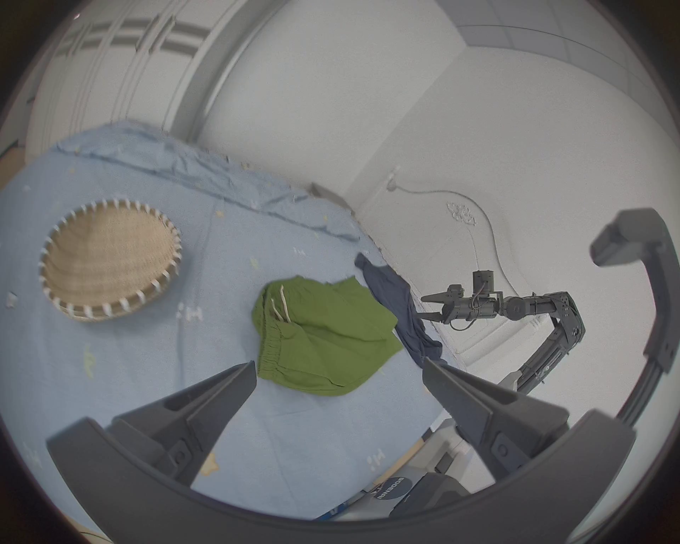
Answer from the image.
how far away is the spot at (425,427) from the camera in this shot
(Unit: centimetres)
38.5
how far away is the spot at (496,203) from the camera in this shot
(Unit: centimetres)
76.3
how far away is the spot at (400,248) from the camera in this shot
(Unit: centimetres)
121.3
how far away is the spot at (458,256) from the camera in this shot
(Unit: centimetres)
90.9
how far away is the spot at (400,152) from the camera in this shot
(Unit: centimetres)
141.7
